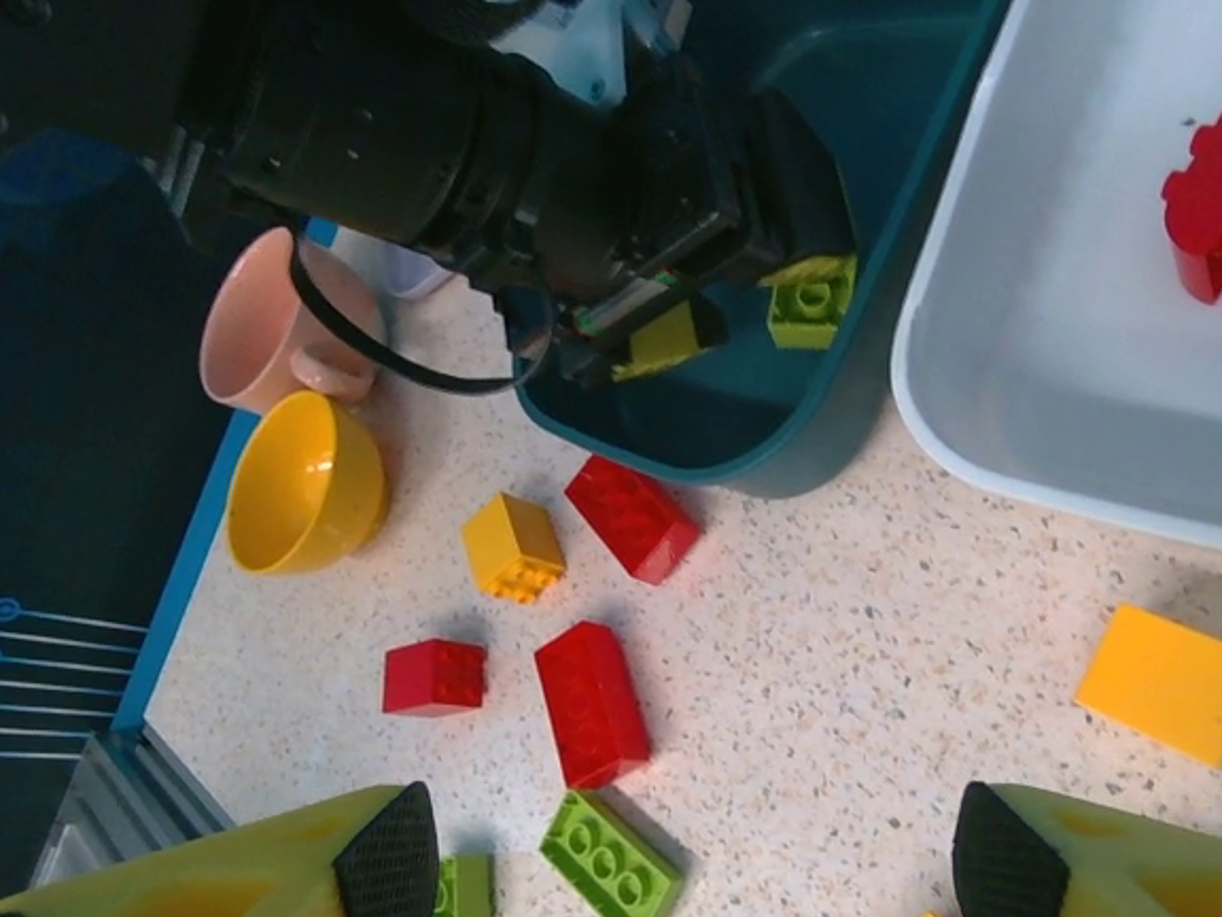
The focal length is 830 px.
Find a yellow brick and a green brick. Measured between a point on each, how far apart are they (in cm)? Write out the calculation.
Yellow brick: pixel (1184, 688), depth ~ 21.9 cm
Green brick: pixel (620, 875), depth ~ 33.2 cm
Offset across the image ~ 18.6 cm
Depth offset = 33.2 - 21.9 = 11.3 cm
Straight-line distance = sqrt(offset across the image**2 + depth offset**2) = sqrt(18.6**2 + 11.3**2) = 21.8 cm
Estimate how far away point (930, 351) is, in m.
0.263
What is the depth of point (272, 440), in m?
0.508
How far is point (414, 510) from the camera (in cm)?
49.0
